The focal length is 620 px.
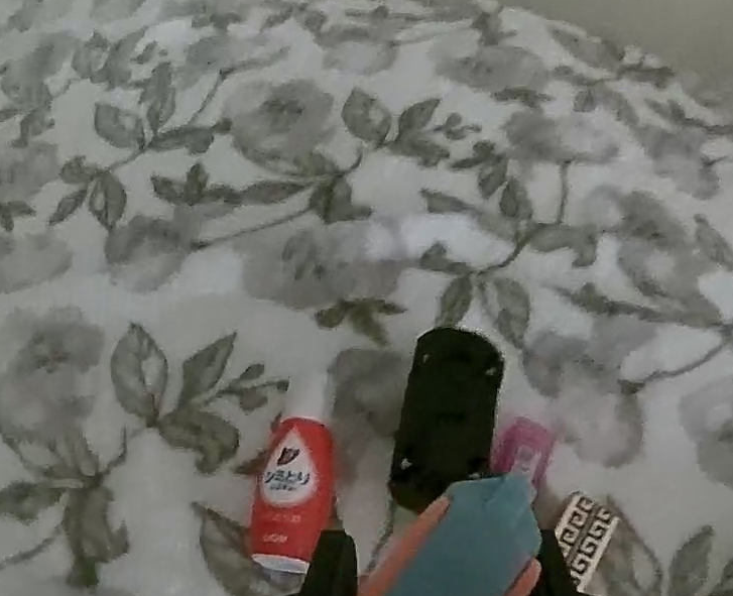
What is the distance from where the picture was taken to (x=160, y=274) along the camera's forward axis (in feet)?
0.869

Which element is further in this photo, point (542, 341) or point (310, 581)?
point (542, 341)

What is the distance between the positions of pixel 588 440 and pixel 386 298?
0.104 m

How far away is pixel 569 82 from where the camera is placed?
373mm

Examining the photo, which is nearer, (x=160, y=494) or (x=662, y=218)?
(x=160, y=494)

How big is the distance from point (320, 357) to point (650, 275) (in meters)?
0.159

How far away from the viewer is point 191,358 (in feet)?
0.827

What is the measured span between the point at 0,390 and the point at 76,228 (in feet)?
0.306

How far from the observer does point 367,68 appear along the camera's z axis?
0.371 m

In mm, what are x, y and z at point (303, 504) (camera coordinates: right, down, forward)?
(-22, 69, 201)

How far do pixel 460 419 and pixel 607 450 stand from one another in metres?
0.070

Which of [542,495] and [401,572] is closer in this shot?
[401,572]

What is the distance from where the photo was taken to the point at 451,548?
0.100 m

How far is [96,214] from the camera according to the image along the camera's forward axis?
30.0 centimetres

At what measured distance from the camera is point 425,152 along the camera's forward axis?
0.326 meters

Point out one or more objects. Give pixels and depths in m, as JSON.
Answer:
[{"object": "pink bar", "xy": [524, 450], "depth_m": 0.222}, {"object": "patterned barrette", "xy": [587, 542], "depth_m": 0.198}, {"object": "red bottle", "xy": [293, 494], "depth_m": 0.203}, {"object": "teal-and-coral clip", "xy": [445, 590], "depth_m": 0.097}, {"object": "black toy car", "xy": [445, 418], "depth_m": 0.214}]

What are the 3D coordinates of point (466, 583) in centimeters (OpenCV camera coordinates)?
(1.7, 4.8, 9.7)

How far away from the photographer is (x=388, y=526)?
0.215 meters
